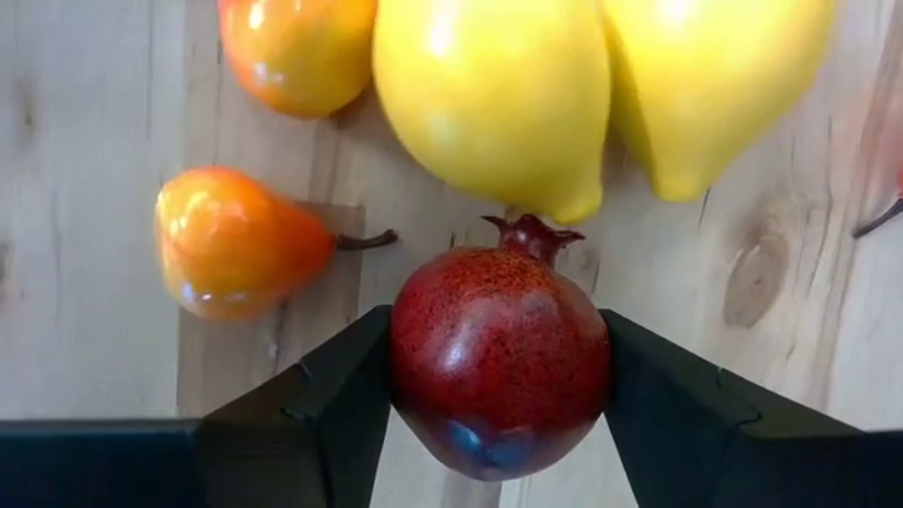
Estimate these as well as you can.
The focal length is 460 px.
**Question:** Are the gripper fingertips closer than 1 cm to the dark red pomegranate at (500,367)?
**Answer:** nope

